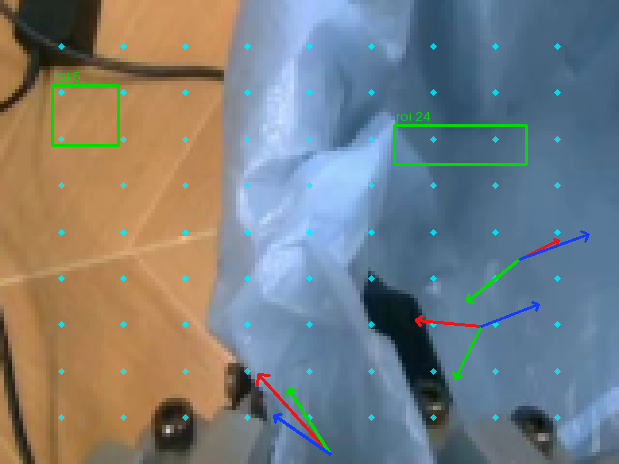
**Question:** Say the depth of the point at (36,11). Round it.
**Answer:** About 14 inches

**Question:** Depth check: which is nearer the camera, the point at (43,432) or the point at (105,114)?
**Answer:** The point at (43,432)

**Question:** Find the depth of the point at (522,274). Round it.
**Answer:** About 8 inches

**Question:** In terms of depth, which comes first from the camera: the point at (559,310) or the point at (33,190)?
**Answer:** The point at (559,310)

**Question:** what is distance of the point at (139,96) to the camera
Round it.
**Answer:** About 14 inches

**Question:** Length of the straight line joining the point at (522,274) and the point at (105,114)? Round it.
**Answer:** About 12 inches

